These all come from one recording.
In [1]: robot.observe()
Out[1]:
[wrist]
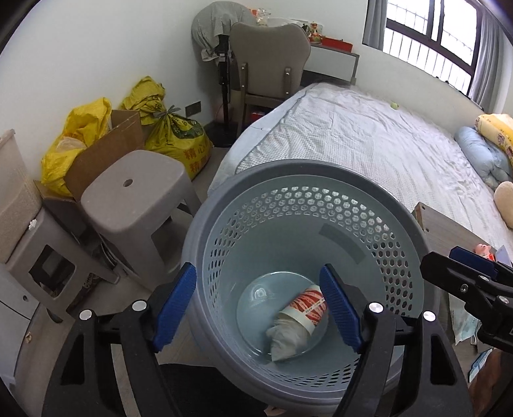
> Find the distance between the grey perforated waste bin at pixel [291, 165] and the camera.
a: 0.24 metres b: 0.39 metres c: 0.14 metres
a
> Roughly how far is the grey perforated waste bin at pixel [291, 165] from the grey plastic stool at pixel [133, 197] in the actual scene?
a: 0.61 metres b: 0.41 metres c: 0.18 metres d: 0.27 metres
b
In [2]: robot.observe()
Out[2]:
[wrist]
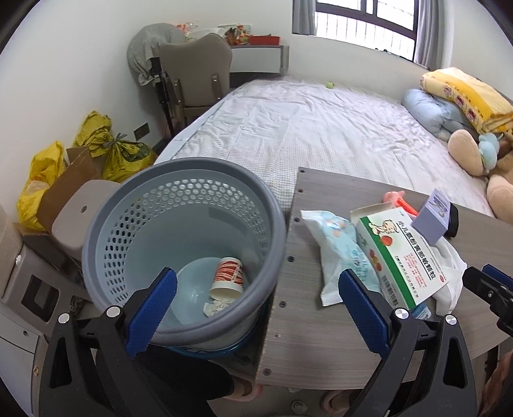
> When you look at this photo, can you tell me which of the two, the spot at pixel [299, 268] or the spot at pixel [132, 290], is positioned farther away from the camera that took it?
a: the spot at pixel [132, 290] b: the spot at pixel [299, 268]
a
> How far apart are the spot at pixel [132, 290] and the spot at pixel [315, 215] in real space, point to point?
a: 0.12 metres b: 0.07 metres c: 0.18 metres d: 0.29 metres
d
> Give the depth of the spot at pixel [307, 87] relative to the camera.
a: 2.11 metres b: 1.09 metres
b
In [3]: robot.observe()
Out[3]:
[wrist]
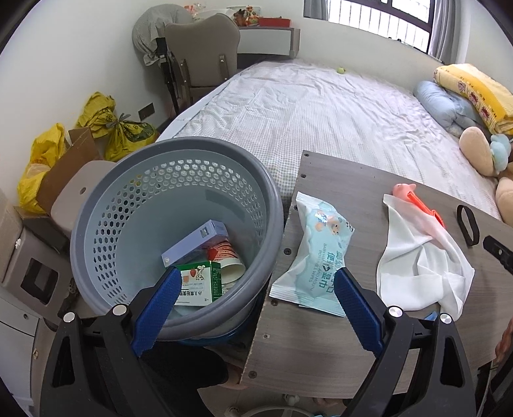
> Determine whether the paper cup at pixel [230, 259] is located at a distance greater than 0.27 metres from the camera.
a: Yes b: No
a
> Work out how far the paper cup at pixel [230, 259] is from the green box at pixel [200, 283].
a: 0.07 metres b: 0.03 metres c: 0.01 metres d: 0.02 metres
a
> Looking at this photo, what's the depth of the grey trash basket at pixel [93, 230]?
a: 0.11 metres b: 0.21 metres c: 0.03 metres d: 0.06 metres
b
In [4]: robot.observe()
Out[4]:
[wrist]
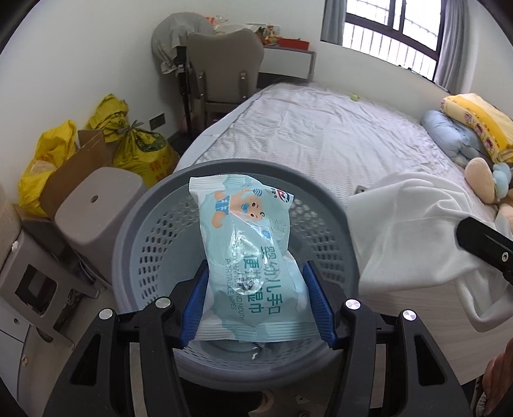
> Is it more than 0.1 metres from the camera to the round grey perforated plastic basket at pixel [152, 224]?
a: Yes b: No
a
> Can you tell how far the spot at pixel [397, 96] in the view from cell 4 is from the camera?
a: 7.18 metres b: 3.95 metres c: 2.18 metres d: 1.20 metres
d
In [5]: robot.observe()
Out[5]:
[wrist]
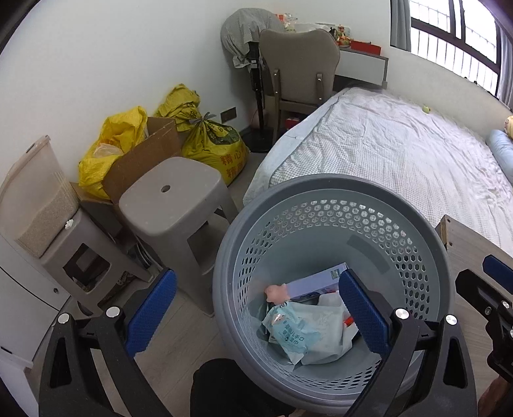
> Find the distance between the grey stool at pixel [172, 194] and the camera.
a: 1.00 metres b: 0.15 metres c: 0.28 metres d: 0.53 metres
d
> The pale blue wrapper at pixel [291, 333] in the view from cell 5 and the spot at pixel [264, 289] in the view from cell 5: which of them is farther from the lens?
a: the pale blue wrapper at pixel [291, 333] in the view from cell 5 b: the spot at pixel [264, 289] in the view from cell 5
b
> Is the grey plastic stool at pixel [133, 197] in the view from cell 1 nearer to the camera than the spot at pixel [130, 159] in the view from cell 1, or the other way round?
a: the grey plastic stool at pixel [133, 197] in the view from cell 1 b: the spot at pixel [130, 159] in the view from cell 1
a
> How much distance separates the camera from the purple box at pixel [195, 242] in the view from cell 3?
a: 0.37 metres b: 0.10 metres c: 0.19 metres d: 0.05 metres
a
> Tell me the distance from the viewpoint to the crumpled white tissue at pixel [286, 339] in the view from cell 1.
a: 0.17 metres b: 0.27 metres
b
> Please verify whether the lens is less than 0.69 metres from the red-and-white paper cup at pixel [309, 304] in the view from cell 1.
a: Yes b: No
a
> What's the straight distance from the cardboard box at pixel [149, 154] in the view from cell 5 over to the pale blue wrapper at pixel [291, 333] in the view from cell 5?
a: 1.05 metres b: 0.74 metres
b
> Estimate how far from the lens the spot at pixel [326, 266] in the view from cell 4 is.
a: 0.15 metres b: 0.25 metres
b
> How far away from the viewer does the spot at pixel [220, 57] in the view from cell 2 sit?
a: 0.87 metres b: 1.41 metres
a
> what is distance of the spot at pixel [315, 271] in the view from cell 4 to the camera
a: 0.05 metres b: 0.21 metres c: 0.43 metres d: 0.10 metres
d
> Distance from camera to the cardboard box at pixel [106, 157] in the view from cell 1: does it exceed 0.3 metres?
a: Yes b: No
a
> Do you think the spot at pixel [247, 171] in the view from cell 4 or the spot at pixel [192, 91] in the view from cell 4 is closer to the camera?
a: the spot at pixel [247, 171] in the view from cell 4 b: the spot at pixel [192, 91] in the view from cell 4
a
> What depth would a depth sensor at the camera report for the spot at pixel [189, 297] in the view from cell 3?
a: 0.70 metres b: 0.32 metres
b
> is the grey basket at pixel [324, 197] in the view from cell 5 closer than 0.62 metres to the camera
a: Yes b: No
a
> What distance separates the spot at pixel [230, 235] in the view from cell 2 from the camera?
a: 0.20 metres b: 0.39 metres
b
